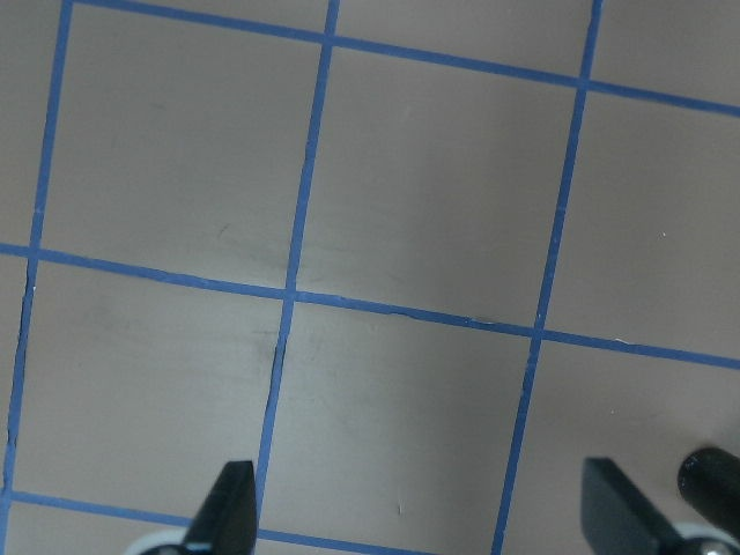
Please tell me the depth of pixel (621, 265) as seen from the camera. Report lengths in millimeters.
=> Close to 511 mm.
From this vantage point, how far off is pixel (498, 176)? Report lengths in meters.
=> Looks like 0.502 m.
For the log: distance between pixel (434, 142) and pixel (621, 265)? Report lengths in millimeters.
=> Best guess: 214 mm.
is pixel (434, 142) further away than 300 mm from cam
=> yes
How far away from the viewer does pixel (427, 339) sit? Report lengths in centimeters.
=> It's about 51.2 cm away.
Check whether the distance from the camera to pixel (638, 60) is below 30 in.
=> yes
